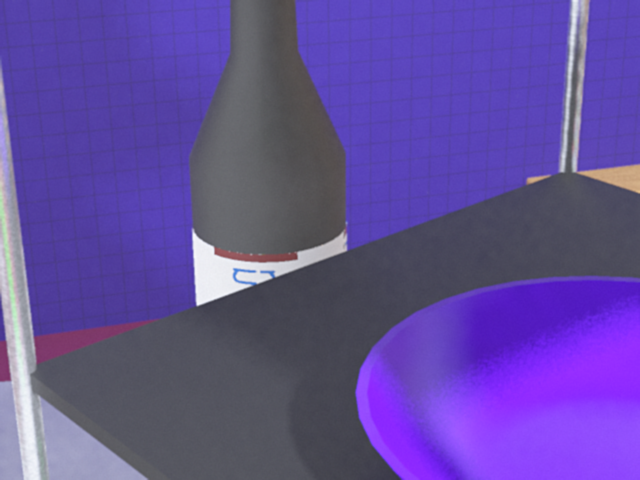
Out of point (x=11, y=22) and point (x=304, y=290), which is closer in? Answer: Point (x=304, y=290)
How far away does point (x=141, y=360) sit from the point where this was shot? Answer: Approximately 42.4 centimetres
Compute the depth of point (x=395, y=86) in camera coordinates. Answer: Approximately 288.9 centimetres
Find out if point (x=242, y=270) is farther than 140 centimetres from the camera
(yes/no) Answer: No
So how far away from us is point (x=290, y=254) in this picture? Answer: Approximately 58.4 centimetres
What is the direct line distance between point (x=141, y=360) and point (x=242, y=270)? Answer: Approximately 16.7 centimetres
